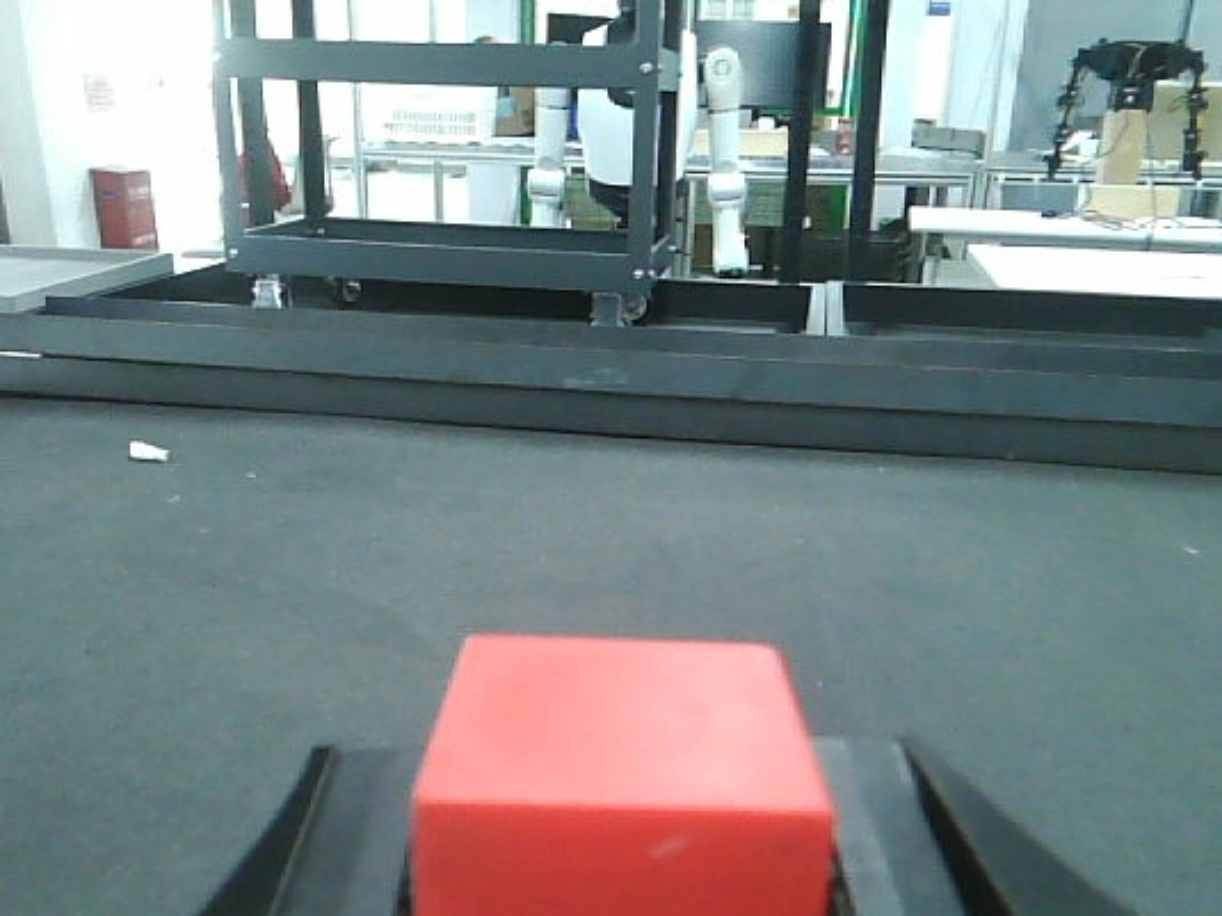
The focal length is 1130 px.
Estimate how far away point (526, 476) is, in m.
0.907
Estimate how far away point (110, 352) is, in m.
1.058
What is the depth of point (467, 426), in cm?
102.7
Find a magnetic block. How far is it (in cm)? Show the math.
Location: (620, 846)
Edges: (412, 865), (830, 865)
Apparent size = 830 - 412 = 418 px
Real size ≈ 3.3 cm
Distance = focal length · real size / apparent size = 1130 · 3.3 / 418 = 8.9 cm
